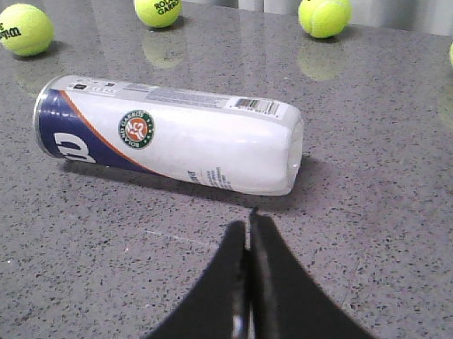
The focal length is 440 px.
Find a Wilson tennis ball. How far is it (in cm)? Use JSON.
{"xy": [325, 9], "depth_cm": 56.4}
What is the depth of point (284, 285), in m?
0.080
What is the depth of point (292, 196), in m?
0.344
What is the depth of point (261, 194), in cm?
31.8
